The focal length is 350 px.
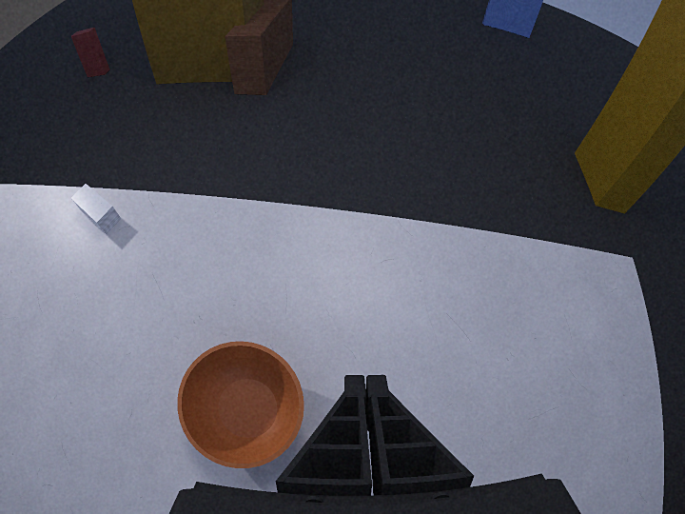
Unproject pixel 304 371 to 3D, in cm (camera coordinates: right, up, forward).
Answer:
(-2.7, -8.2, 23.9)

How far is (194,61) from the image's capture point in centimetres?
135.9

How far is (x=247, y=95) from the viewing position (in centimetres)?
140.7

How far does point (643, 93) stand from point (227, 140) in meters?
1.623

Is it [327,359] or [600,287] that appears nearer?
[327,359]

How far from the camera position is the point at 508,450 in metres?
0.212

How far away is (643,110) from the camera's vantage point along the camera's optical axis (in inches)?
34.29

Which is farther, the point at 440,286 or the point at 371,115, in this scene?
the point at 371,115

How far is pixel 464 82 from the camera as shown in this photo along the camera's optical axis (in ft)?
5.197

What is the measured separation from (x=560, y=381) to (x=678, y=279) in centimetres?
156.2

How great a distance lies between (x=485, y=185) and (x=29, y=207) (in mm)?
1300

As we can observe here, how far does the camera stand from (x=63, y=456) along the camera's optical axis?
7.16 inches

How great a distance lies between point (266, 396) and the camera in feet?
0.736

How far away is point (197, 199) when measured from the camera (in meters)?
0.312

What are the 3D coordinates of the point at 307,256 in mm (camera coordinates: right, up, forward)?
(-29, 0, 287)

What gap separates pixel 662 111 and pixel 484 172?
75.4 cm

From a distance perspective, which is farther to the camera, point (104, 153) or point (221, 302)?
point (104, 153)
